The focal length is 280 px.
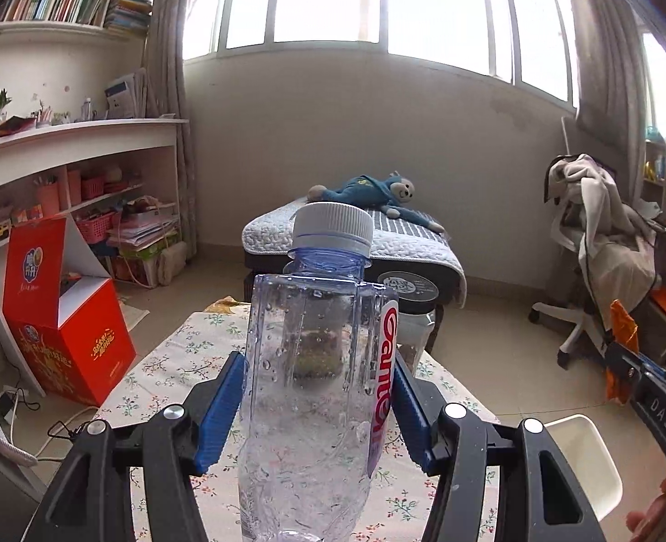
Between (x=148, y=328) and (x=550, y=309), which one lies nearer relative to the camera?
(x=148, y=328)

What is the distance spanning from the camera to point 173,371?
38.2 cm

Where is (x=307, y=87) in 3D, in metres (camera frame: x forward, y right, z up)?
(1.021, -0.096, 0.789)

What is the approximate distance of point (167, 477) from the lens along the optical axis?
0.144 ft

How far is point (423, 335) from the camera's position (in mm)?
377

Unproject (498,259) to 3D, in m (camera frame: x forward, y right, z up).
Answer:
(1.223, 0.815, 0.065)

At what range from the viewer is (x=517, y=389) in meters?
0.720

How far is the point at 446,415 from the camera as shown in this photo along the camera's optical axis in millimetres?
73

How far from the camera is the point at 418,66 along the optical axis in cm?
92.9

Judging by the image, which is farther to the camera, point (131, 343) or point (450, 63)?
point (450, 63)

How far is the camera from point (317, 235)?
100 millimetres

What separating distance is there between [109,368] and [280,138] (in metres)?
1.089

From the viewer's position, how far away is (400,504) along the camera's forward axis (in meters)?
0.234

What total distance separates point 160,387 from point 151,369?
0.175 ft

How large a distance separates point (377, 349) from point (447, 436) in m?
0.038

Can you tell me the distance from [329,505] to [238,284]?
1182 millimetres

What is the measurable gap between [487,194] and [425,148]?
1.150 ft

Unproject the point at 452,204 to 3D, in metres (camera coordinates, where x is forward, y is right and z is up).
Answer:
(1.157, 0.533, 0.298)

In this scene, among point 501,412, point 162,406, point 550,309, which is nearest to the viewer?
point 162,406

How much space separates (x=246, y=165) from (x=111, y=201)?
0.679m

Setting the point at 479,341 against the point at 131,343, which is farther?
the point at 479,341

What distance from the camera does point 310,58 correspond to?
37.96 inches

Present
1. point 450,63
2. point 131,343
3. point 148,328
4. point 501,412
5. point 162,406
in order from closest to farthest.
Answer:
point 162,406 → point 501,412 → point 131,343 → point 148,328 → point 450,63
